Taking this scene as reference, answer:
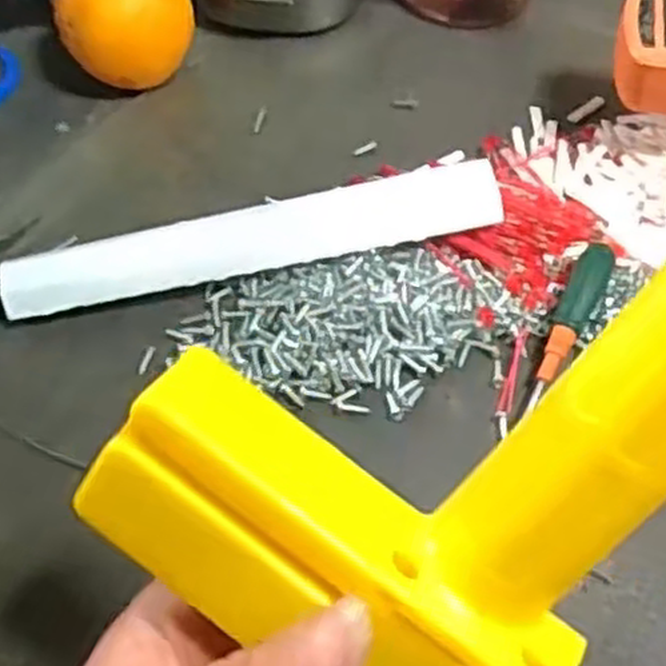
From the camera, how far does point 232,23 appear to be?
1.747 feet

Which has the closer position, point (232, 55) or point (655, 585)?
point (655, 585)

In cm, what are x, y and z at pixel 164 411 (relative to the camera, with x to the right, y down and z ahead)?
(-3.6, 1.6, 20.0)

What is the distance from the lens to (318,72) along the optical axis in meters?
0.52

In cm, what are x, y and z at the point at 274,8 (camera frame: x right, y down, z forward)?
(-3.4, -19.1, 52.3)

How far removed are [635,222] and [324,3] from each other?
0.23m

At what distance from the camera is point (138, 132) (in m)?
0.49

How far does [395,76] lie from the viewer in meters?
0.52

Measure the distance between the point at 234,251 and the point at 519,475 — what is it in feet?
0.83

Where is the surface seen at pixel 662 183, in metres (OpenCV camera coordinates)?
(0.163, -0.074, 0.436)

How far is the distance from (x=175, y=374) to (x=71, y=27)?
34.5 centimetres

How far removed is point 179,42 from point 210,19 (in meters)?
0.05

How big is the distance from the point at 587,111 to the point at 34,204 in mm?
297

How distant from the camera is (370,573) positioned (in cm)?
19.5

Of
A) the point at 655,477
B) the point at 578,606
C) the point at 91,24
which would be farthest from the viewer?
the point at 91,24

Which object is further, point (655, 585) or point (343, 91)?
point (343, 91)

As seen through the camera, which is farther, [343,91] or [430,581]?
[343,91]

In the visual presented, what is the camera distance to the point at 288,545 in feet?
0.67

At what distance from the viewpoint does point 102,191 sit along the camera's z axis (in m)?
0.46

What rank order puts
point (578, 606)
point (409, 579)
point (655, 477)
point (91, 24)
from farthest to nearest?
1. point (91, 24)
2. point (578, 606)
3. point (409, 579)
4. point (655, 477)

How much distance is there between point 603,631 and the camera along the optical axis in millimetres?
321

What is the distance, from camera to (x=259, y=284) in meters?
0.42

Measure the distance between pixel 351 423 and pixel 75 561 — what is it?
0.12 metres
